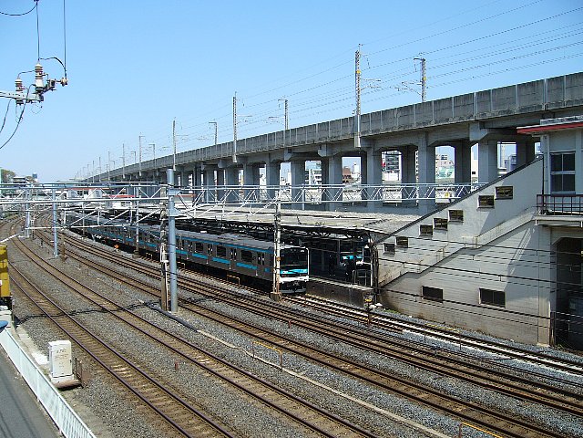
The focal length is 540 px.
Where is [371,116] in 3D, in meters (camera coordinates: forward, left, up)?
(28.00, -4.12, 5.29)

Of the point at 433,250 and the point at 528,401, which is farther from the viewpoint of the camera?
the point at 433,250

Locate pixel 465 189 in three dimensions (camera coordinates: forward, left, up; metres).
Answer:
(27.77, -8.89, 1.52)

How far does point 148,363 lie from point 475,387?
8.05 metres

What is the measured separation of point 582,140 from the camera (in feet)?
52.3

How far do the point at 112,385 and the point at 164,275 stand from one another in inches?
290

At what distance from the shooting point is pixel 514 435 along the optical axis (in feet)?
31.7

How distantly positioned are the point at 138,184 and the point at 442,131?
14088 mm

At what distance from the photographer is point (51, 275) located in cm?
3045

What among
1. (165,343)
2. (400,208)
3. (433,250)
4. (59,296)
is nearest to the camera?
(165,343)

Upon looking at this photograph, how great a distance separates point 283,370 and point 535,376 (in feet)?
20.1

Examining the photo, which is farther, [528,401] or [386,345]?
[386,345]

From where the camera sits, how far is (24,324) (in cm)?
1841

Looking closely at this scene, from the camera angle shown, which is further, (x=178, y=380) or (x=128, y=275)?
(x=128, y=275)

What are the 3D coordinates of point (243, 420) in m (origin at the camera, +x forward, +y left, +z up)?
(10.35, 0.91, -3.84)

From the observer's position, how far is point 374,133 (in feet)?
91.2

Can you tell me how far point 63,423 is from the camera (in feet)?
29.3

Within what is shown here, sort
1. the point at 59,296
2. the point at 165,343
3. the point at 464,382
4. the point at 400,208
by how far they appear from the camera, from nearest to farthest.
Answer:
the point at 464,382, the point at 165,343, the point at 59,296, the point at 400,208

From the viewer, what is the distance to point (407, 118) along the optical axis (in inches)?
1017

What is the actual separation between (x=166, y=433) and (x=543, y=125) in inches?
542

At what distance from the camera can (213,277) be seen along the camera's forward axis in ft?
92.6

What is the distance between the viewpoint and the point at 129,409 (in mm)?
11008

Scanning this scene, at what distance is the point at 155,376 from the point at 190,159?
43716 millimetres
